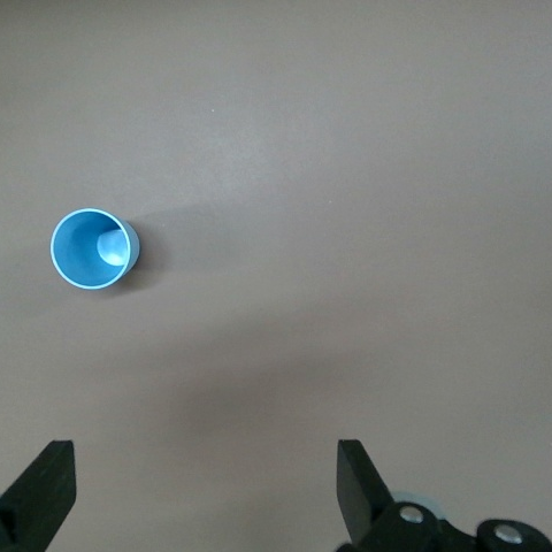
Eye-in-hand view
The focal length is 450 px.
the blue cup offset from gripper (L/R) (inches; use signs: + is left) ... +6
vertical aim offset for the blue cup, gripper frame (inches; count up as positive) ... +3
the blue cup depth from viewpoint (inches) ... 21
